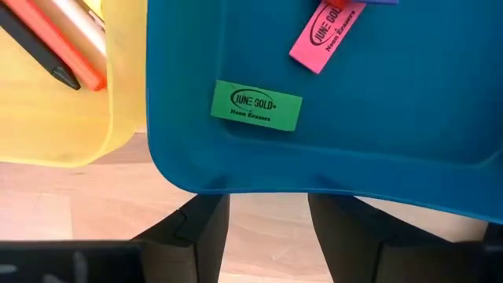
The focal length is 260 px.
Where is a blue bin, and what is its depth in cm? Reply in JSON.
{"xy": [354, 118], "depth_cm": 15.1}
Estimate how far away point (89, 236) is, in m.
0.170
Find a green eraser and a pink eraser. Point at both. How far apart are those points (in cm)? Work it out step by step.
Green eraser: pixel (256, 106), depth ≈ 14.8 cm
Pink eraser: pixel (326, 35), depth ≈ 13.9 cm
Difference in the image plane ≈ 5.3 cm
Depth difference = 14.8 - 13.9 = 0.9 cm
Total distance = √(difference in the image plane² + depth difference²) = √(5.3² + 0.9²) = 5.4 cm
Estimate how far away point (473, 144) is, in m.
0.151
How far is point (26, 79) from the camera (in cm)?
15.5
